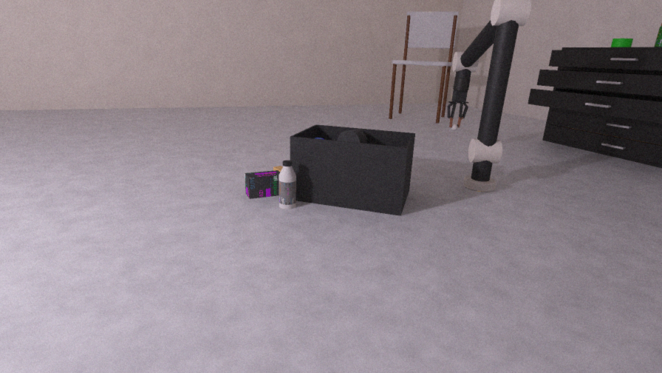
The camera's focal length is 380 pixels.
In terms of distance to the camera, which is greater: point (378, 136) or the bottle at (287, 186)? Tell me briefly. point (378, 136)
closest to cam between the box at (262, 184) and point (629, 135)? Tell me briefly. The box at (262, 184) is closest.
Which has the lower depth value, point (482, 151) or point (243, 166)? Tell me briefly. Point (482, 151) is closer to the camera.
Which of these is closer to the viewer: point (349, 123) or point (473, 178)? Tell me briefly. point (473, 178)
Is the gap between the camera and point (652, 186) smaller than 0.9 m? No.
Work out how far the box at (262, 184) is from the bottle at (287, 186). Use m. Tell me briefly. It comes to 0.14 m.
